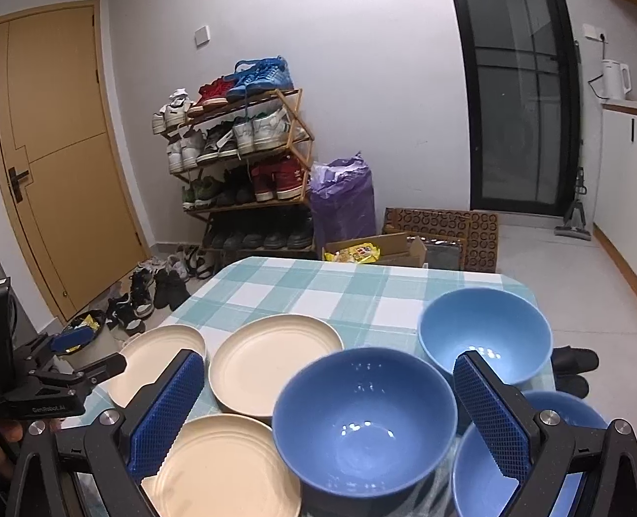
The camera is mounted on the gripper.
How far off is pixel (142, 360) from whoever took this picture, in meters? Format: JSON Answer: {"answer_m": 0.455}
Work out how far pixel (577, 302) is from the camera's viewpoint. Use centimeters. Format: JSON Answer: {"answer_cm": 94.2}
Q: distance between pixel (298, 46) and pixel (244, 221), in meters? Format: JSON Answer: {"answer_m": 0.863}
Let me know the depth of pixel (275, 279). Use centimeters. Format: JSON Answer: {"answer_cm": 65.1}
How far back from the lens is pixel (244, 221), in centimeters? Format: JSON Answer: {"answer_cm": 144.9}
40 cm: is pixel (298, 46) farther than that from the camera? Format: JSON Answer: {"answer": true}
